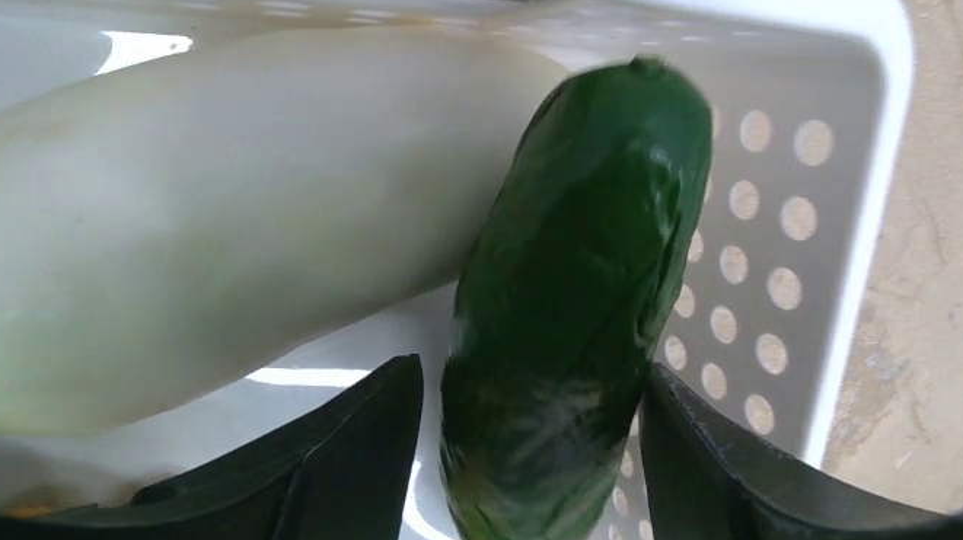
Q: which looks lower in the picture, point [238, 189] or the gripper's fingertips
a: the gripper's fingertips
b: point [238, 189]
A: a
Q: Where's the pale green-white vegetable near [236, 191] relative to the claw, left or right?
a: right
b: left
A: b
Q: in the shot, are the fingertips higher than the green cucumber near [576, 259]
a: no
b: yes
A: a
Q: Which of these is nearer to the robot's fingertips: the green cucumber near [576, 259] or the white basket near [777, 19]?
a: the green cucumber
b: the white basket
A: a
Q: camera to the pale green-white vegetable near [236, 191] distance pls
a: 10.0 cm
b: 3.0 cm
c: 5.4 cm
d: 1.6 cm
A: a
